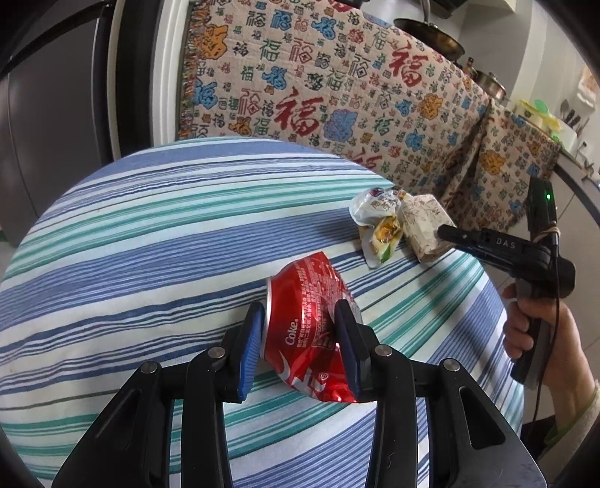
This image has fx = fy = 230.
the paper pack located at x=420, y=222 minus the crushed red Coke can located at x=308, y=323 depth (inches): 5.8
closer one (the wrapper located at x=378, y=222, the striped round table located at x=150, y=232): striped round table
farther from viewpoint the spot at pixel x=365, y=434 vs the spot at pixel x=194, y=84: spot at pixel x=194, y=84
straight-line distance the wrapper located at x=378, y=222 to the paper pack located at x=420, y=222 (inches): 2.9
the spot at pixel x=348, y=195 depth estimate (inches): 12.6
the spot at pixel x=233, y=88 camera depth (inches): 16.6
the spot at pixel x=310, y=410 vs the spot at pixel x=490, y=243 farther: spot at pixel x=490, y=243
